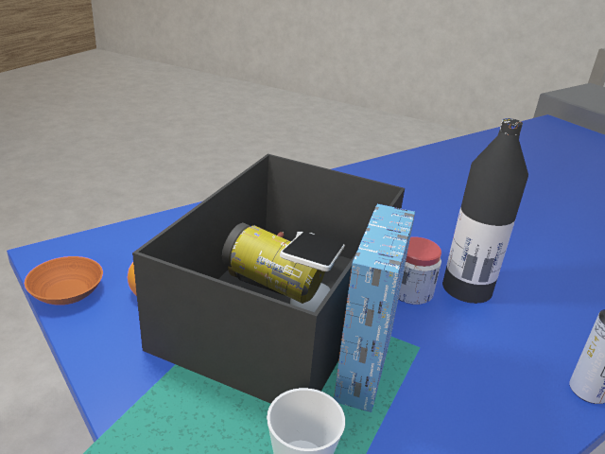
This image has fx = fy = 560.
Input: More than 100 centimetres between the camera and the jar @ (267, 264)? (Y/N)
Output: N
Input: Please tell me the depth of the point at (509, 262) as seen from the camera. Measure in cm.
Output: 108.7 centimetres
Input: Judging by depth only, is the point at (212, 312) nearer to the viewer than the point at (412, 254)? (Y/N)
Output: Y
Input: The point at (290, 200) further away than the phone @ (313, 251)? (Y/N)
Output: Y
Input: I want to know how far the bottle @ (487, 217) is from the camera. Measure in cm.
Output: 88.3 centimetres
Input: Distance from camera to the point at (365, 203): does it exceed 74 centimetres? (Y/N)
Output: Y
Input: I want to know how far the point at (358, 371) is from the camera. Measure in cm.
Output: 71.7 centimetres
